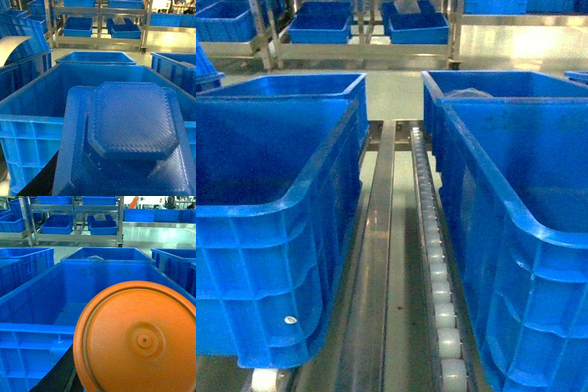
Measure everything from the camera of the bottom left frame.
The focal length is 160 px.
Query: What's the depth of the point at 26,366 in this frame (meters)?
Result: 0.212
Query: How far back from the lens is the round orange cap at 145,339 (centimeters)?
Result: 6.5
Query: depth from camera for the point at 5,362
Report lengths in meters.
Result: 0.211
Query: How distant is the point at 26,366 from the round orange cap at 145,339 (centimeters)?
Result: 19.8
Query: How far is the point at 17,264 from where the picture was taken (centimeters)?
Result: 59.3
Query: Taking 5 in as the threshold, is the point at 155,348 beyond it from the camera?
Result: no
